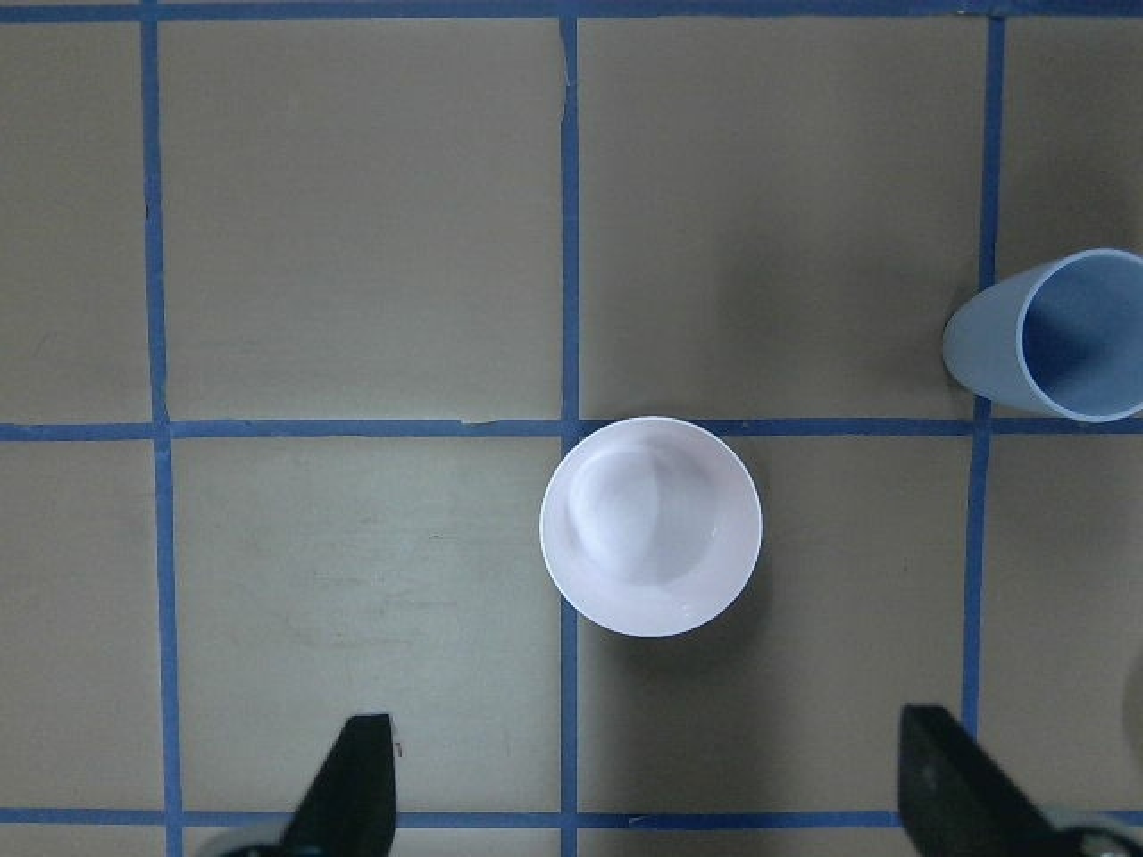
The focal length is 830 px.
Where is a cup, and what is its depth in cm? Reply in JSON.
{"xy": [1045, 343], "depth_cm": 46.5}
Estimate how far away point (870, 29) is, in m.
0.470
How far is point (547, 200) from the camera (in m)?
0.479
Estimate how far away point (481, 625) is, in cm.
49.6
